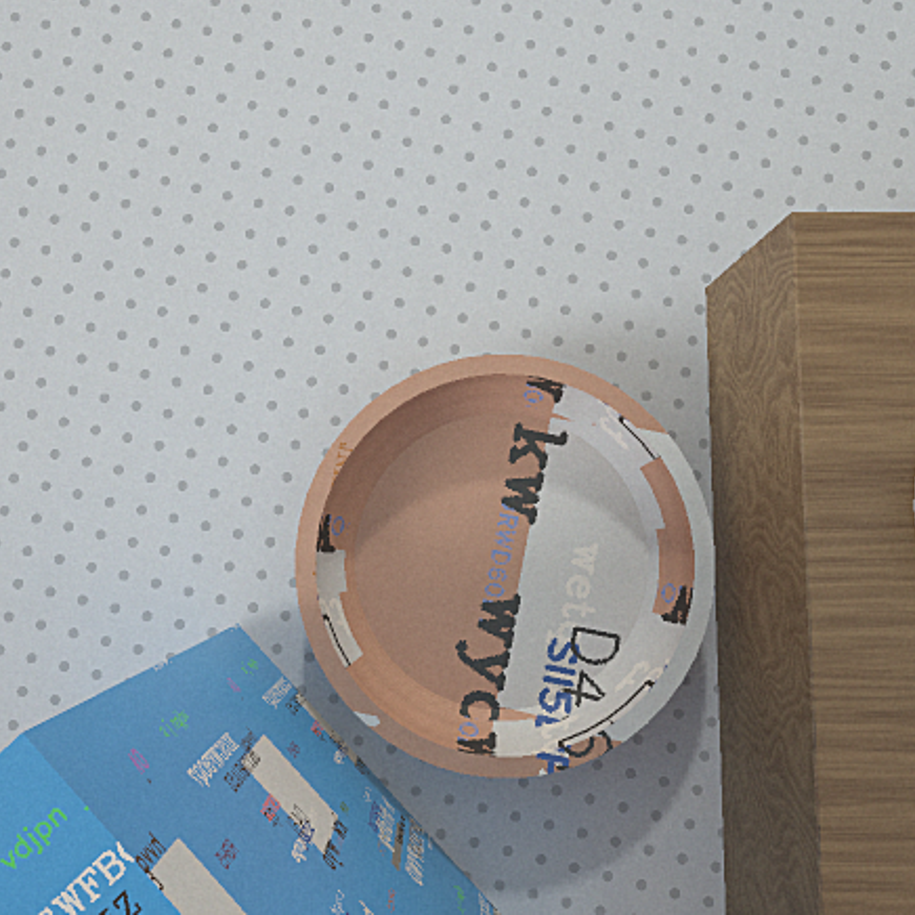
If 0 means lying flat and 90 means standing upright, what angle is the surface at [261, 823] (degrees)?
90 deg.
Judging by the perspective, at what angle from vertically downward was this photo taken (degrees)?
4 deg.
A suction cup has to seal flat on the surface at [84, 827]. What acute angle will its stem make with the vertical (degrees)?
1 deg.
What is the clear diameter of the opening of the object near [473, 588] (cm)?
8.6 centimeters.
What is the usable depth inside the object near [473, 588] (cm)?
1.4 centimeters.
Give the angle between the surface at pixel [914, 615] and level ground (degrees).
0 deg.
